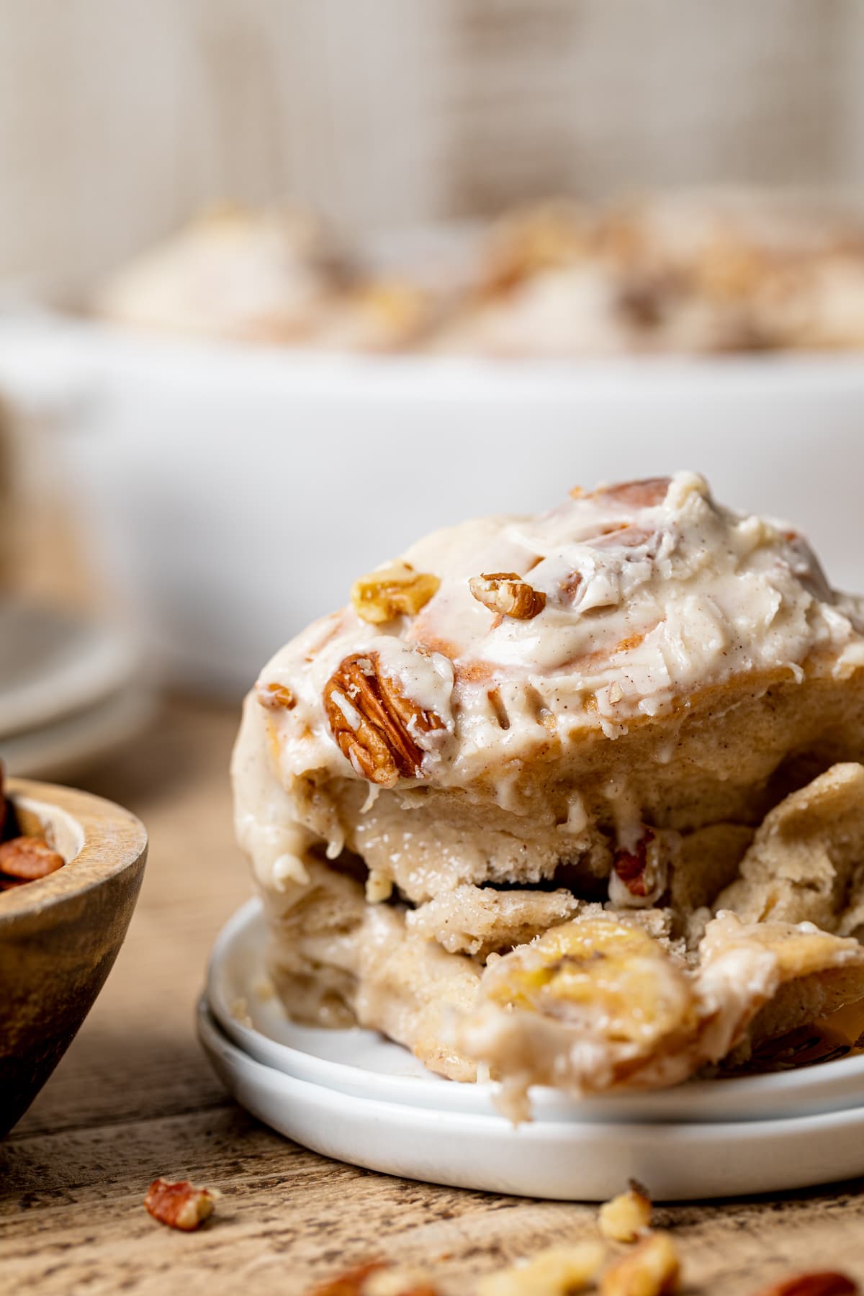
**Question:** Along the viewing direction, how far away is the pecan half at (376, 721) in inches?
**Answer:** 15.7

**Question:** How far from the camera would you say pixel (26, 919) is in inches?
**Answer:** 14.7

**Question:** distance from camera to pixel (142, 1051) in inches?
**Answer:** 18.4

